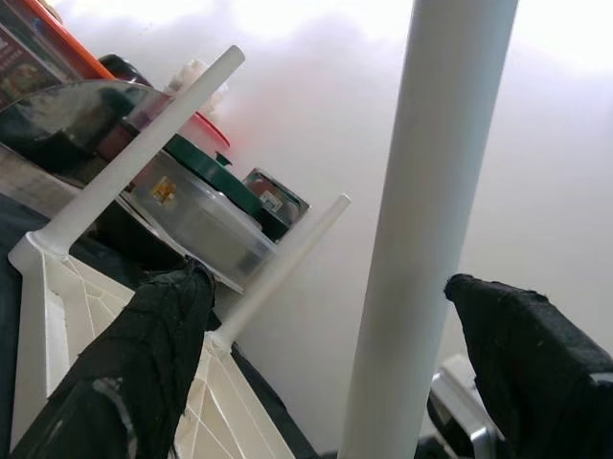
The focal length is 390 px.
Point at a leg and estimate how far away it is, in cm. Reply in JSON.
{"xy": [431, 221], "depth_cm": 10.2}
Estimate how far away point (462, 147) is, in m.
0.099
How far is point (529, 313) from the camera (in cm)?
7.3
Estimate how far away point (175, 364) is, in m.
0.075
